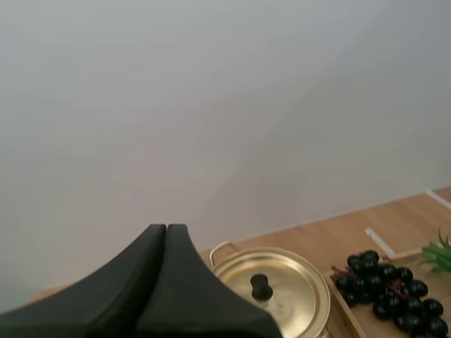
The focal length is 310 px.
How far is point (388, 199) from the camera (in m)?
0.62
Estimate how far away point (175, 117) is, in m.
0.51
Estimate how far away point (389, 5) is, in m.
0.47
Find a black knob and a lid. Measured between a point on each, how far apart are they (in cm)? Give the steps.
Black knob: at (261, 290), depth ≈ 39.4 cm
Lid: at (273, 278), depth ≈ 42.9 cm
Gap in the image plane ≈ 2.4 cm
Depth gap = 42.9 − 39.4 = 3.5 cm
Straight-line distance = √(gap in the image plane² + depth gap²) = √(2.4² + 3.5²) = 4.2 cm
